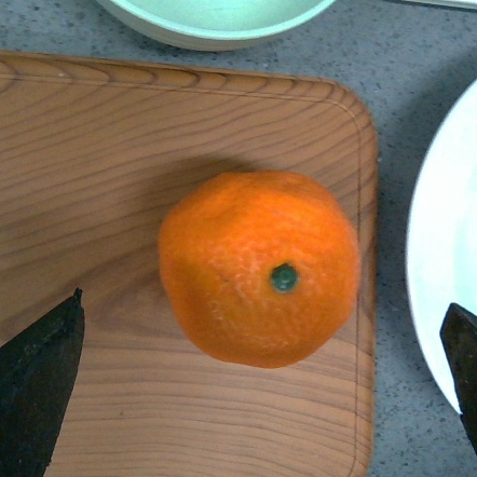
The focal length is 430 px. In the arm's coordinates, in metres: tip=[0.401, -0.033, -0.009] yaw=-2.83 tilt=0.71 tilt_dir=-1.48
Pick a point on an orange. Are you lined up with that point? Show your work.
Orange: pixel (258, 268)
Where the gripper would land, going straight down: (236, 313)
Offset right in the image ≈ 0.006 m
Offset up in the image ≈ 0.013 m
Image right, in the arm's axes = (cos(yaw), sin(yaw)) = (cos(-2.83), sin(-2.83)) = (-0.952, -0.307)
Image up, in the arm's axes = (-sin(yaw), cos(yaw)) = (0.307, -0.952)
Move = offset right · image right + offset up · image up = 0.006 · (-0.952, -0.307) + 0.013 · (0.307, -0.952) = (-0.002, -0.014) m
New position = tip + move = (0.401, -0.033) + (-0.002, -0.014) = (0.399, -0.047) m
Distance to move = √((-0.002)² + (-0.014)²) = 0.014 m
Lined up (within 0.02 m)? 0.014 < 0.02, so yes
